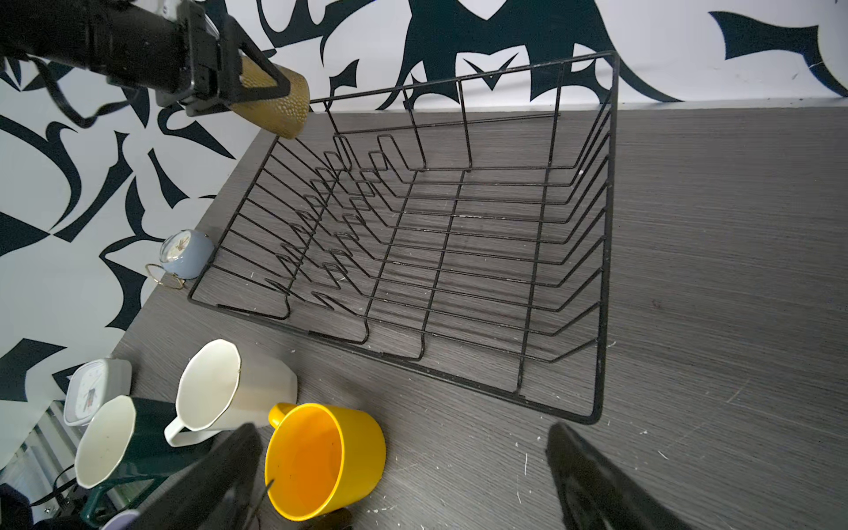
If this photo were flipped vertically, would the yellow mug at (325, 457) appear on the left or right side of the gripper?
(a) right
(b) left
(b)
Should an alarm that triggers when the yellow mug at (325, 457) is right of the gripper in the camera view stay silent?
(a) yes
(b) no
(a)
